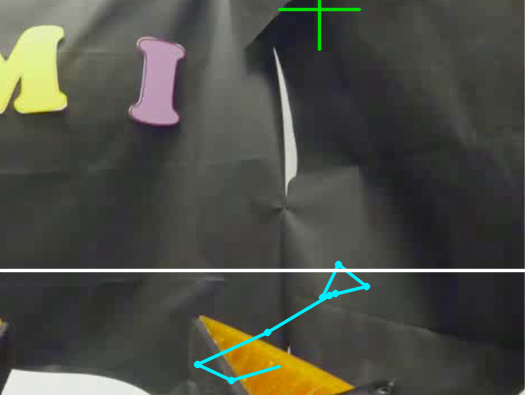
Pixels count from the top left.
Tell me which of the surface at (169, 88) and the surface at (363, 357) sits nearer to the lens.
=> surface at (363, 357)
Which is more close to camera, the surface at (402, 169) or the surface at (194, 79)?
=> surface at (402, 169)
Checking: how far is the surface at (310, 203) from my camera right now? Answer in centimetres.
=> 92.7
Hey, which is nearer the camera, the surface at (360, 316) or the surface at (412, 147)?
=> surface at (412, 147)
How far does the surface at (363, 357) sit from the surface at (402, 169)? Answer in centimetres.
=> 42.9
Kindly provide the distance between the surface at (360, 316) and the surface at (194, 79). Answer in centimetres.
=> 88.1
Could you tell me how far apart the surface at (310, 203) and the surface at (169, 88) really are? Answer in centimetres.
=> 56.5
